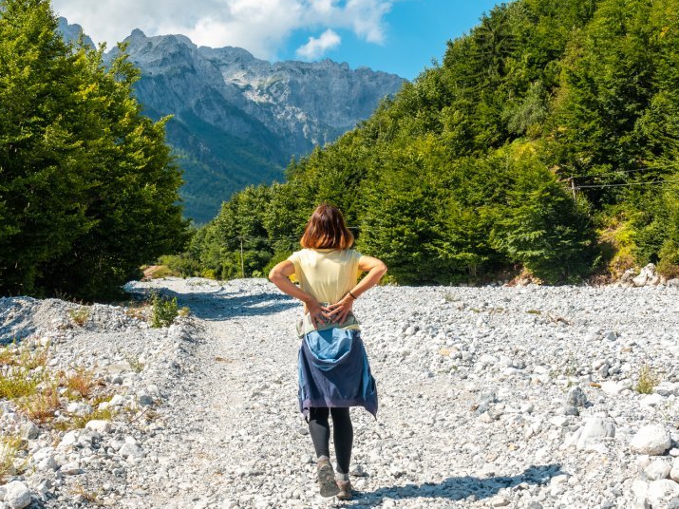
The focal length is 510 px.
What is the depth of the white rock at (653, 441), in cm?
469.1
